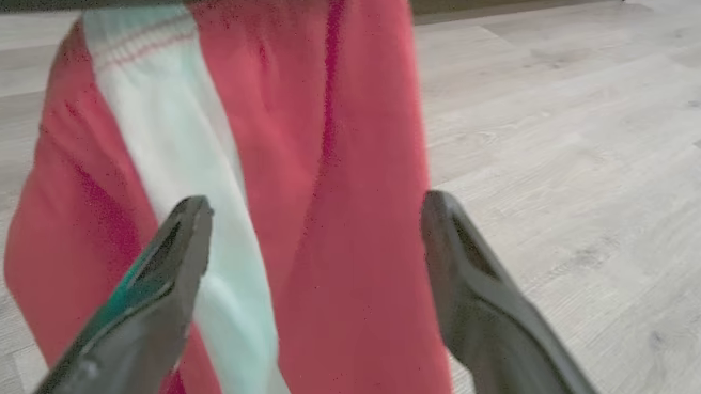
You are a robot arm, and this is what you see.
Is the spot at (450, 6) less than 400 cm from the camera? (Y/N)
Y
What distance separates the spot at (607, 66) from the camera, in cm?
Around 180.9 cm
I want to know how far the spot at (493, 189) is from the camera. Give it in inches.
Around 43.1 in
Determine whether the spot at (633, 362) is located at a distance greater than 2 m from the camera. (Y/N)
N
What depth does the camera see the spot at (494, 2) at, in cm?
Around 208.2 cm
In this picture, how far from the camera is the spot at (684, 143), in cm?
Around 147.6 cm
